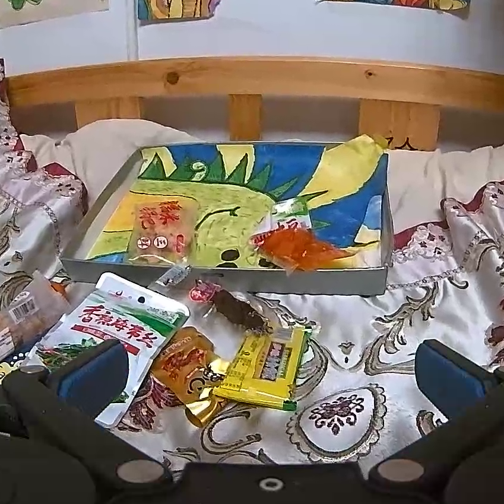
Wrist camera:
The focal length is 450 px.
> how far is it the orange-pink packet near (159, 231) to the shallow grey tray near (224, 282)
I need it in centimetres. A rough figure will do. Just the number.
11
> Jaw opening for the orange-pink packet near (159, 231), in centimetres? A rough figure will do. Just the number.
7
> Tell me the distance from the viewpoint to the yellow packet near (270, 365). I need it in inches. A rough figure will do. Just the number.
13
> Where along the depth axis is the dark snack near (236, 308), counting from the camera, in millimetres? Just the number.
377
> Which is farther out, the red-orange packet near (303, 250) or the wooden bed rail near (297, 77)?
wooden bed rail
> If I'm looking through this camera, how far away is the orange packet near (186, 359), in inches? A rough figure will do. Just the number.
14
